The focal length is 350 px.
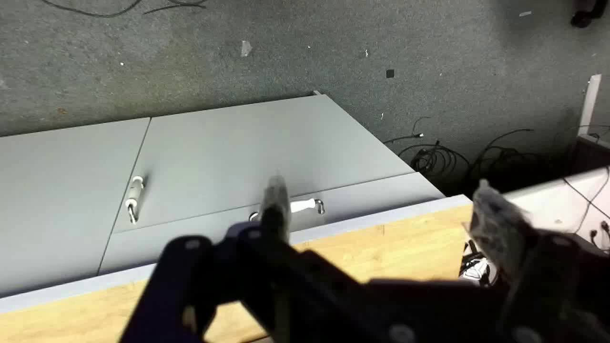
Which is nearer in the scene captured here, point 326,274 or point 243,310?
point 326,274

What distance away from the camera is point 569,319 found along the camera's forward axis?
0.245ft

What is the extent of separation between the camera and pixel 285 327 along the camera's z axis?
0.100 m

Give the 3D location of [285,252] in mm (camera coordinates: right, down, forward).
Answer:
(-6, 23, 101)

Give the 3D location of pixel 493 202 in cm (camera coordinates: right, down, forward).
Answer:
(7.7, 1.2, 14.6)

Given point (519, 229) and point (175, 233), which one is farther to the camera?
point (175, 233)

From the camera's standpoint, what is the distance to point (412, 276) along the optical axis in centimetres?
60.6

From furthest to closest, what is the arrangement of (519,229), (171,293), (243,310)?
(243,310), (519,229), (171,293)

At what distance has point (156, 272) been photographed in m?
0.094

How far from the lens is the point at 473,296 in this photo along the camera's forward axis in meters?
0.092

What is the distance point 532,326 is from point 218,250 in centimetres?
8.6

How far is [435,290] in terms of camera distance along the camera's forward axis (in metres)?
0.094

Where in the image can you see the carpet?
(310, 24)

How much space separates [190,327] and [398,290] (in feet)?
0.173

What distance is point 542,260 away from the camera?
3.86 inches

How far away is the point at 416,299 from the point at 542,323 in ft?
0.089

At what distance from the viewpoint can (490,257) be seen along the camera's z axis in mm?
144
